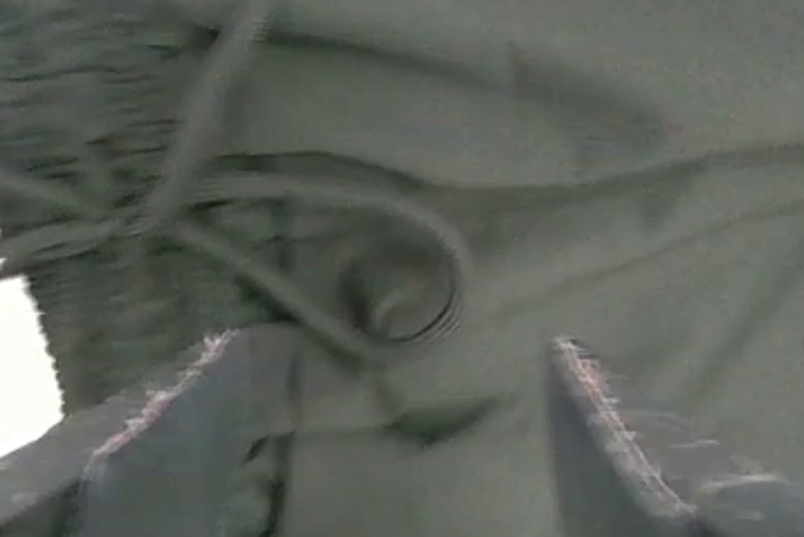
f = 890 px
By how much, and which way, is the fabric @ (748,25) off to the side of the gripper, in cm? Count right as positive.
8.3
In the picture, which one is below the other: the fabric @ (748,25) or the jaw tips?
the jaw tips
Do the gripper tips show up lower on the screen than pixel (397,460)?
no
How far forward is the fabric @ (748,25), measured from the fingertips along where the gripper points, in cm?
9.9
